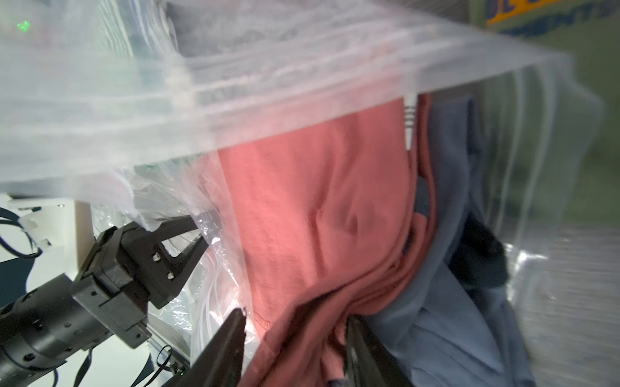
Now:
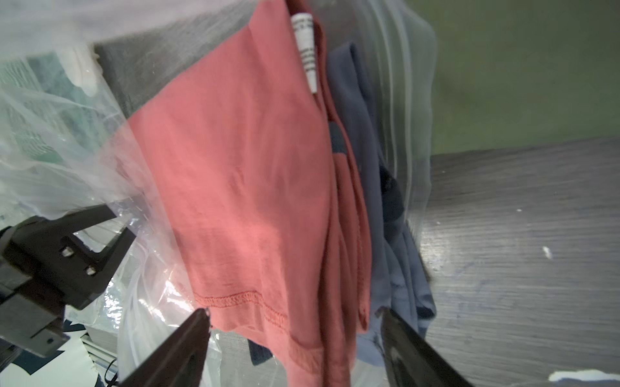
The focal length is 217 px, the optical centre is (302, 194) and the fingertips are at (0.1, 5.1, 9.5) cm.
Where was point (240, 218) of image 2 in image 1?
[312, 251]
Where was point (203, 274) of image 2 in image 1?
[267, 297]
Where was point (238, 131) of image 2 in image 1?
[323, 171]
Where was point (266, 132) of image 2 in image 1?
[349, 178]
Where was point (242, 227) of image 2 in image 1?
[312, 260]
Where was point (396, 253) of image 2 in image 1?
[491, 326]
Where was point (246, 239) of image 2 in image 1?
[314, 272]
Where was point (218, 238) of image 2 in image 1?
[287, 265]
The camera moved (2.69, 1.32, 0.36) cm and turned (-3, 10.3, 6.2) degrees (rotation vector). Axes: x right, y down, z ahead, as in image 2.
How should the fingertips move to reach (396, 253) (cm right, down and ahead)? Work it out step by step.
In image 1: (491, 326)
Lens distortion: small
With the camera's turn undone = (491, 326) rotated by (3, -10.3, -6.2) degrees = (438, 280)
Disparity in x = 438 − 396 = 42 px
Pixels from centre = 438 − 302 = 136 px
Depth = (focal length × move right − pixels from centre × move ahead) ÷ disparity = (217 × 2.69 − 136 × 0.36) ÷ 42 = (583.73 − 48.96) ÷ 42 = 534.77 ÷ 42 = 12.7 cm
Right of the camera ≈ 5.5 cm
Down from the camera ≈ 3.3 cm
From the fingertips = (right, down, depth) − fingertips = (5.5, 3.3, 12.7) − (0.1, 5.1, 9.5) = (5.4, -1.8, 3.2) cm
Would the fingertips close on that exact spot? no
